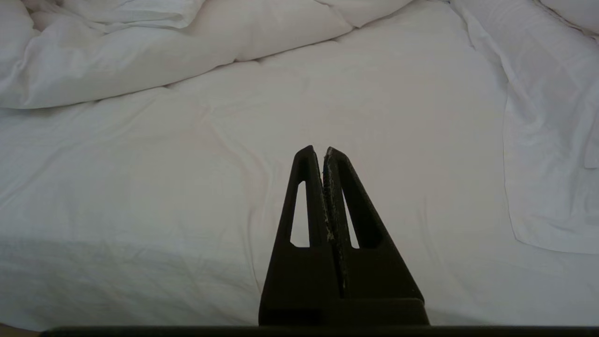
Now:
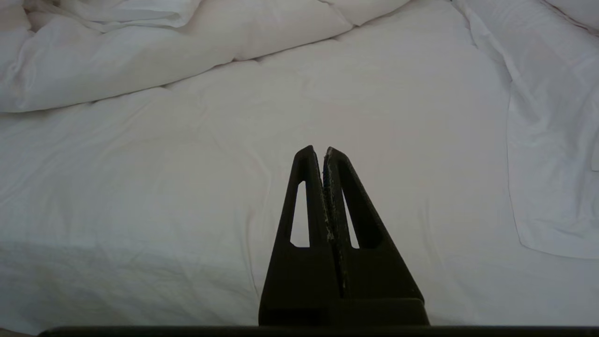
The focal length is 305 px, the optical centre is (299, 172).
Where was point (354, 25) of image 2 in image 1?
[353, 27]
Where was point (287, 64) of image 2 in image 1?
[287, 64]
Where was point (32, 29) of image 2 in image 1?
[37, 28]
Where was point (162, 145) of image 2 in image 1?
[165, 144]
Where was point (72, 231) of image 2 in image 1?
[76, 227]
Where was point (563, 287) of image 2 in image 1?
[557, 280]
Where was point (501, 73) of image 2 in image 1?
[498, 74]
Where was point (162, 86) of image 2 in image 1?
[164, 86]
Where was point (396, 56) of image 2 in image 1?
[395, 57]
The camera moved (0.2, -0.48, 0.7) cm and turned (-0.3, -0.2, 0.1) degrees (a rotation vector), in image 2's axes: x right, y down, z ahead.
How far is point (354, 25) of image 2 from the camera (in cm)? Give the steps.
Same point in image 1: (353, 27)
Lens distortion: small
Corrected for the turn = (353, 27) rotated by (0.3, 0.2, -0.1) degrees = (354, 25)
Parallax in x = 354 - 354 = 0 px, too small to triangulate
Estimated depth ~ 70.6 cm
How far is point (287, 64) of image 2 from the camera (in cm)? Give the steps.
Same point in image 1: (287, 64)
Lens distortion: small
Corrected for the turn = (287, 64) rotated by (0.3, 0.2, -0.1) degrees = (288, 62)
Parallax in y = 62 - 64 = -2 px, too small to triangulate
Estimated depth ~ 59.8 cm
